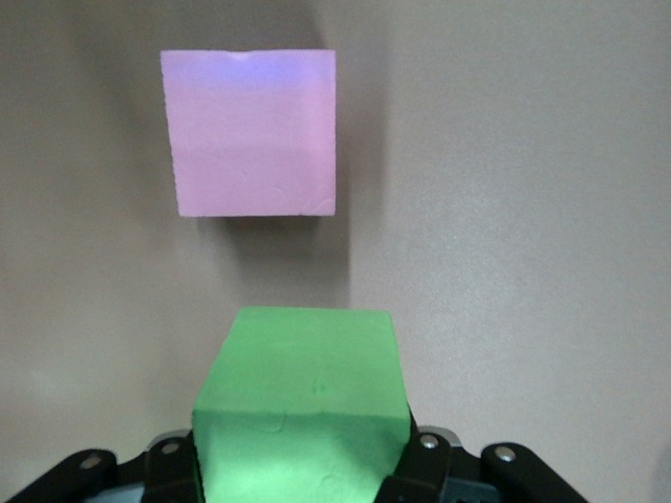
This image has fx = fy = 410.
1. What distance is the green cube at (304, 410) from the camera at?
The estimated depth of the green cube at (304, 410) from the camera is 10.4 centimetres.
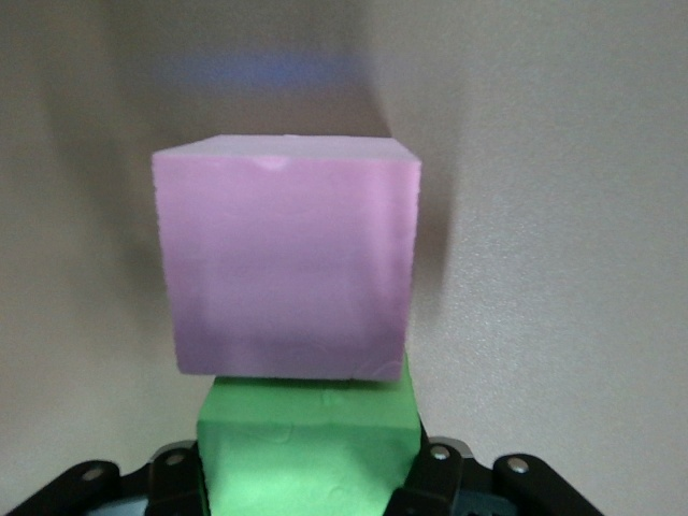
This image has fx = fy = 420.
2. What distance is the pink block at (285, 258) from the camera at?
The estimated depth of the pink block at (285, 258) from the camera is 10.1 centimetres.
